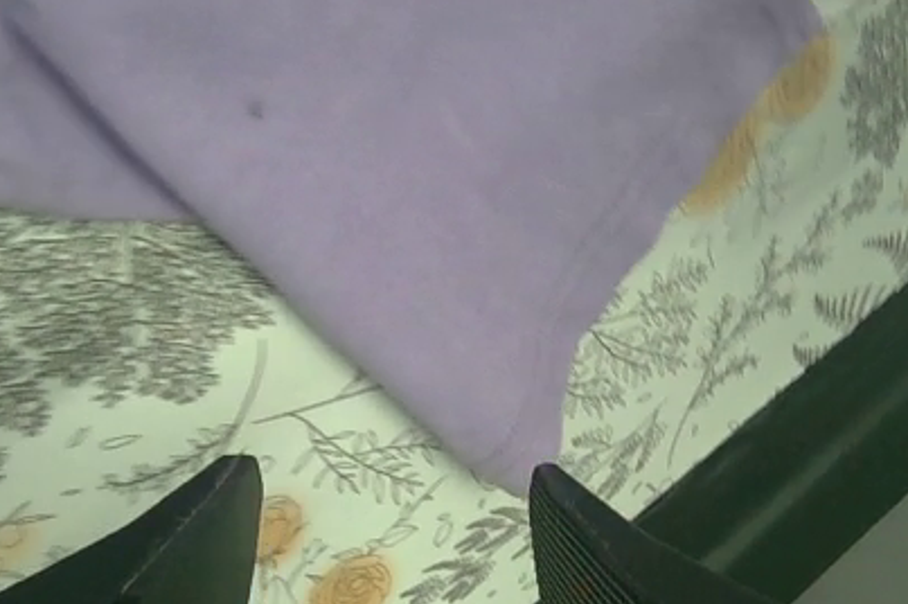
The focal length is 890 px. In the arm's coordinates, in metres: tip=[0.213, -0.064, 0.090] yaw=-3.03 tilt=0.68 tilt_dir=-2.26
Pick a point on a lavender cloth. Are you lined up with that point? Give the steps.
Lavender cloth: pixel (435, 61)
Spot straight below the gripper: (223, 328)
Error right in the image ≈ 0.057 m
Error up in the image ≈ 0.059 m
Image right, in the arm's axes = (cos(yaw), sin(yaw)) = (cos(-3.03), sin(-3.03)) = (-0.994, -0.111)
Image up, in the arm's axes = (-sin(yaw), cos(yaw)) = (0.111, -0.994)
Move = error right × image right + error up × image up = 0.057 × (-0.994, -0.111) + 0.059 × (0.111, -0.994) = (-0.050, -0.065) m
New position = tip + move = (0.213, -0.064) + (-0.050, -0.065) = (0.163, -0.129) m
Length of the move = √((-0.050)² + (-0.065)²) = 0.082 m
Lined up (within 0.02 m)? 0.082 ≥ 0.02, so no
